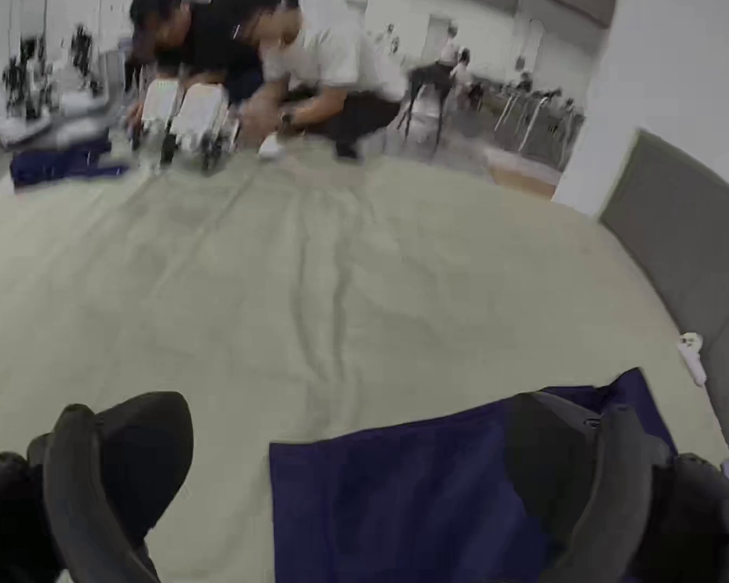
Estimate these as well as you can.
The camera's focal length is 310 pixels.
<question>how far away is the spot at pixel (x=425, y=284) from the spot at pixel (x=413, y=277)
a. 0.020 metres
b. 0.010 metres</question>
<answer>a.</answer>
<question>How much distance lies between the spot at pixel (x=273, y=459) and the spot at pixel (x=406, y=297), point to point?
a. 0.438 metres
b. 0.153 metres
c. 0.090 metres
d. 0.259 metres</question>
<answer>d.</answer>
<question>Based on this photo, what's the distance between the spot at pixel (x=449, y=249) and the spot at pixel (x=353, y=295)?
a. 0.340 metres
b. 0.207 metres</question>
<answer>b.</answer>
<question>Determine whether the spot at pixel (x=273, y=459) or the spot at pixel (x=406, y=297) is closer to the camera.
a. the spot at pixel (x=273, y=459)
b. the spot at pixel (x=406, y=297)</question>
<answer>a.</answer>
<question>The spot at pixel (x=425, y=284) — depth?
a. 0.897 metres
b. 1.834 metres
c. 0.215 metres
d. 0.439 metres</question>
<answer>d.</answer>
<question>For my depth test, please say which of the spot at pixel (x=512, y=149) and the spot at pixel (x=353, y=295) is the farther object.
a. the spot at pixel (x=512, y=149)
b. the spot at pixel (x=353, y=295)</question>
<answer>a.</answer>
